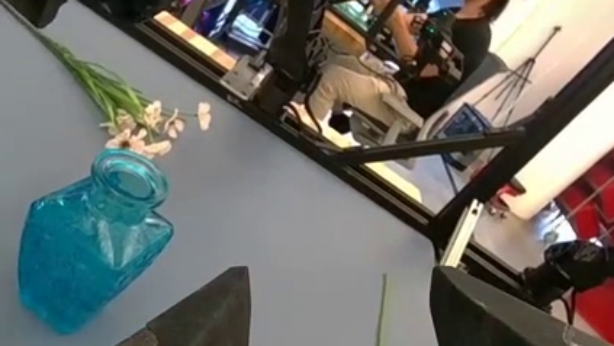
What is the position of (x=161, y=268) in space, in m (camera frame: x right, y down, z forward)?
(-0.129, 0.084, 0.410)

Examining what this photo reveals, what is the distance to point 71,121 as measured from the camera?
490 millimetres

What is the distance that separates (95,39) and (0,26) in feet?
0.421

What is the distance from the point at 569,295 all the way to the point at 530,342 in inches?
37.35

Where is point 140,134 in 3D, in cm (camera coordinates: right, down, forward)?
(-18.6, -4.2, 52.3)

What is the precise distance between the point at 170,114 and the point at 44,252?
1.199ft

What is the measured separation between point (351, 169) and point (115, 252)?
1.897 feet

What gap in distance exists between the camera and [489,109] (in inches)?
203.40

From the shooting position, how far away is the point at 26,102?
471mm

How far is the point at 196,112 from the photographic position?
0.672 metres

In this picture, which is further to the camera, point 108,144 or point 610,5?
point 610,5

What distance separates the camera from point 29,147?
16.77 inches

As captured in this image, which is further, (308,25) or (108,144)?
(308,25)

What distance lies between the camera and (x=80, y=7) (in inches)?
27.57

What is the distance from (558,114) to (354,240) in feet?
1.201

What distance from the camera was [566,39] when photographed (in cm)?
464.0

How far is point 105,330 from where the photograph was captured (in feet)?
1.083

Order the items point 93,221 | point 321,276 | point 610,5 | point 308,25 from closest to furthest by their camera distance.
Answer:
point 93,221 < point 321,276 < point 308,25 < point 610,5

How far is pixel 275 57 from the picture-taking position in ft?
2.343

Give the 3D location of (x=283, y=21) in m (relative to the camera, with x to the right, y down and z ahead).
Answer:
(-0.032, -0.202, 0.644)

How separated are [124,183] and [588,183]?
5109 mm

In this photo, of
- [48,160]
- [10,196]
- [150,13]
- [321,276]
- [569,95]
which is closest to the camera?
[150,13]

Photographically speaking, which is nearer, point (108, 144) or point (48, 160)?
point (48, 160)
